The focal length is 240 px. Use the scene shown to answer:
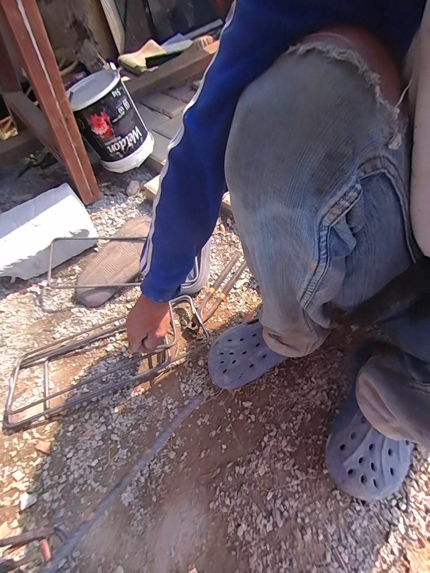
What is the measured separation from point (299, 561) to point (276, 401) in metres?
0.214

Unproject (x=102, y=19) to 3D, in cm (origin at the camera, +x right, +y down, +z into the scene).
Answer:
(-54.2, -128.6, 117.5)

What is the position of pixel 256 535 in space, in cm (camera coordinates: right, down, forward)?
(6.5, 38.7, 37.9)

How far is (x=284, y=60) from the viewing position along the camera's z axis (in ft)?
0.502

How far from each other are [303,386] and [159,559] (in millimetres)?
358

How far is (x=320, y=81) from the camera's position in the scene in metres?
0.140

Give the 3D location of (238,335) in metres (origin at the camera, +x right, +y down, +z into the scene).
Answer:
(0.046, 0.098, 0.485)

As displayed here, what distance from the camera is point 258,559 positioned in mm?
366

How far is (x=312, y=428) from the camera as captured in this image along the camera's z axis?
43.8cm

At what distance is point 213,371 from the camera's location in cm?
44.9

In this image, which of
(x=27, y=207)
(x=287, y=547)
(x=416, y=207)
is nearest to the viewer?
(x=416, y=207)

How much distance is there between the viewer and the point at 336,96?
0.451 ft

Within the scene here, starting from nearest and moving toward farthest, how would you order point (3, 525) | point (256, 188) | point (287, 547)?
1. point (256, 188)
2. point (287, 547)
3. point (3, 525)

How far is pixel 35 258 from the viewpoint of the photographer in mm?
596

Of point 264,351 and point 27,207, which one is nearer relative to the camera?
point 264,351

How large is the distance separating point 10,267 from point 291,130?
685 millimetres

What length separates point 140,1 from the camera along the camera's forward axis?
4.033 feet

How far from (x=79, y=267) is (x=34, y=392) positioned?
0.991ft

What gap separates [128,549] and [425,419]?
0.472 meters

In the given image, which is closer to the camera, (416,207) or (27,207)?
(416,207)

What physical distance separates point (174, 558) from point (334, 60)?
1.995ft

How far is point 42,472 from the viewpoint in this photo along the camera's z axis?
1.461 feet

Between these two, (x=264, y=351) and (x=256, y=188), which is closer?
(x=256, y=188)
